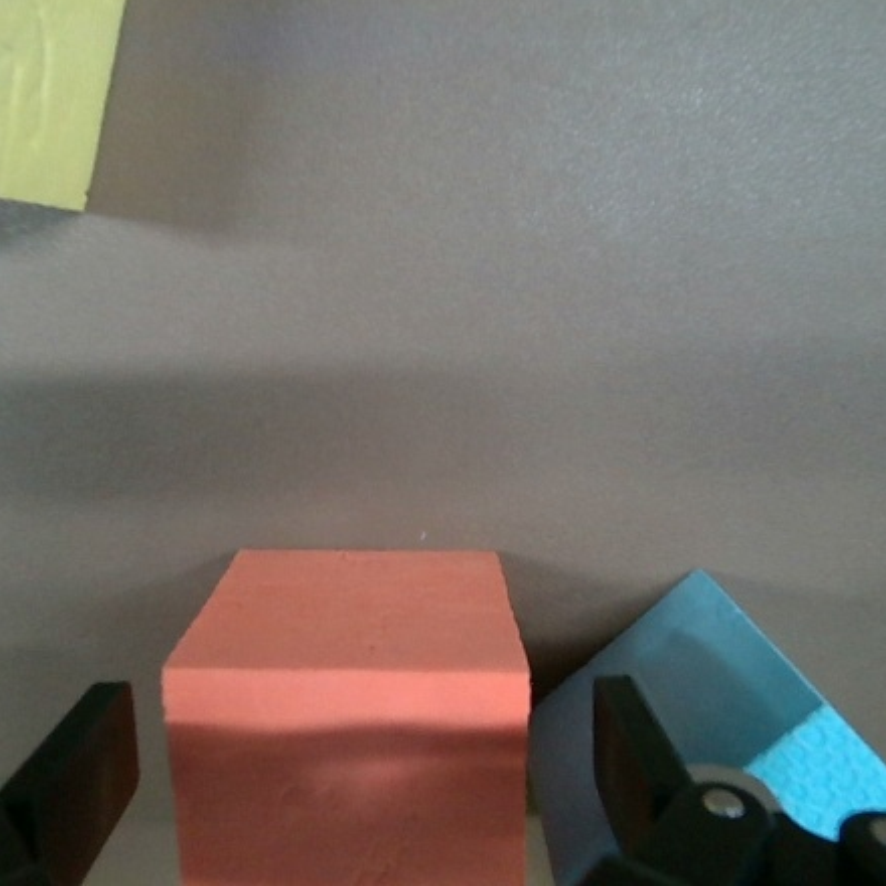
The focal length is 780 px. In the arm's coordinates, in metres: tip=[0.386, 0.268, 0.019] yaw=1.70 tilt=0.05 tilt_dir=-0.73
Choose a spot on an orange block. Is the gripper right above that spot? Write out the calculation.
Orange block: at (347, 689)
Spot straight below the gripper: (366, 689)
Offset right in the image: about 0.001 m
Offset up in the image: about 0.019 m
Image right, in the arm's axes = (cos(yaw), sin(yaw)) = (cos(1.70), sin(1.70)) = (-0.129, 0.992)
Image up, in the arm's axes = (-sin(yaw), cos(yaw)) = (-0.992, -0.129)
Move = offset right * image right + offset up * image up = 0.001 * (-0.129, 0.992) + 0.019 * (-0.992, -0.129) = (-0.019, -0.001) m
New position = tip + move = (0.386, 0.268) + (-0.019, -0.001) = (0.367, 0.267) m
Length of the move = sqrt((-0.019)^2 + (-0.001)^2) = 0.019 m
Lined up (within 0.02 m)? 0.019 < 0.02, so yes
